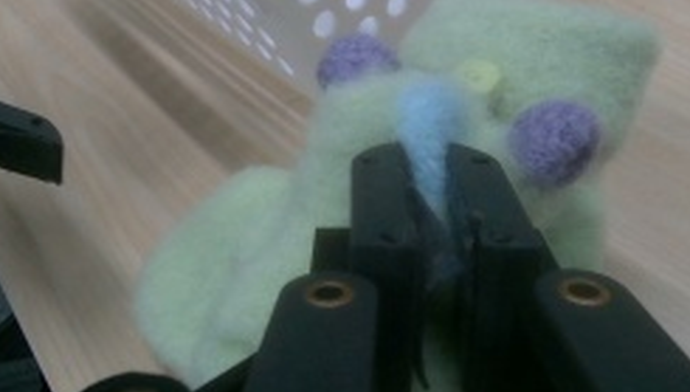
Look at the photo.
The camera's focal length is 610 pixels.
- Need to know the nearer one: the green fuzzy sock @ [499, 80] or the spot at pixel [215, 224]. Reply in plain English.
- The green fuzzy sock @ [499, 80] and the spot at pixel [215, 224] differ in depth, and the closer of them is the green fuzzy sock @ [499, 80].
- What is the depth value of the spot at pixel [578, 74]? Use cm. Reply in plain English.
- Looking through the camera, the spot at pixel [578, 74] is about 10.4cm away.
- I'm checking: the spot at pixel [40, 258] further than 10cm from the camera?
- Yes
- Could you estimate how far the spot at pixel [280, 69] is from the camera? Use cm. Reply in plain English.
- In camera coordinates, the spot at pixel [280, 69] has a depth of 23.3cm.
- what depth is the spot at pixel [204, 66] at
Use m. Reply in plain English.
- The spot at pixel [204, 66] is at a depth of 0.274m.
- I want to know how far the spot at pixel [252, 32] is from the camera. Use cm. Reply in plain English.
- The camera sees the spot at pixel [252, 32] at a depth of 22.1cm.
